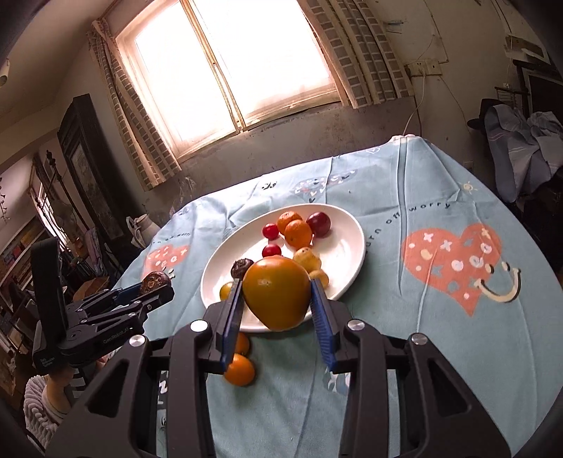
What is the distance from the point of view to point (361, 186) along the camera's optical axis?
0.399m

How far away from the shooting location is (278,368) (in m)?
0.198

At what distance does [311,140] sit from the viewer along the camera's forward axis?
1038 millimetres

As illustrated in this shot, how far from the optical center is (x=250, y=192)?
2.113 feet

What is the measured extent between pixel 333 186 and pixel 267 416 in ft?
1.336

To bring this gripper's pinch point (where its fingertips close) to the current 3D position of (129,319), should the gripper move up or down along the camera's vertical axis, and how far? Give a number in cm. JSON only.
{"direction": "down", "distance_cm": 3.5}

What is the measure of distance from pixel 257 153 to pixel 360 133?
22.00 inches

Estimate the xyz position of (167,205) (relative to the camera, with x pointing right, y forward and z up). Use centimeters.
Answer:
(-82.8, 145.0, 18.3)

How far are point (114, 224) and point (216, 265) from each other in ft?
5.384

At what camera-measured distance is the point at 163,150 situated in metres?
1.097

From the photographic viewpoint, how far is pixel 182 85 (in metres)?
0.986

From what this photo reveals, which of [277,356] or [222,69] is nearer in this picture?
[277,356]

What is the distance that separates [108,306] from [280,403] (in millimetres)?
214

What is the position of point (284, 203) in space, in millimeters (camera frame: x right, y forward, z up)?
(11, 468, 59)

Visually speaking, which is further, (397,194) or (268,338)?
(397,194)

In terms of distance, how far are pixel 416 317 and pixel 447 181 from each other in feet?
0.925

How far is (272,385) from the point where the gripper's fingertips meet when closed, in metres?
0.136

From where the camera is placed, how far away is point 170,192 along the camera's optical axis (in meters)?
1.380

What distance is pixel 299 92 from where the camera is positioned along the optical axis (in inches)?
35.99

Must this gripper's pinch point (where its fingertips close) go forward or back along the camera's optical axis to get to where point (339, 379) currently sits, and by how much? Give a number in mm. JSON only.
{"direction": "forward", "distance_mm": 32}

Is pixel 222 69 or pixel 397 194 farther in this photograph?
pixel 222 69

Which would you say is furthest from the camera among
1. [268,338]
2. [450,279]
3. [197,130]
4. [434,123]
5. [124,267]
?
[124,267]

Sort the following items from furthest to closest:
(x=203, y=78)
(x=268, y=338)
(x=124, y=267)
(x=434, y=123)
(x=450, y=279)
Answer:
(x=124, y=267) → (x=203, y=78) → (x=434, y=123) → (x=268, y=338) → (x=450, y=279)

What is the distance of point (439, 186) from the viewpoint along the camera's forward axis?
0.987ft

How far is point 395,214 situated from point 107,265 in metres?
2.209

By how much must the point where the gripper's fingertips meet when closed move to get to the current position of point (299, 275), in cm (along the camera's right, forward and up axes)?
(1.0, -1.8, 1.3)

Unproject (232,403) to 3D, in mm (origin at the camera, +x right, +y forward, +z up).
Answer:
(-50, 177, -189)
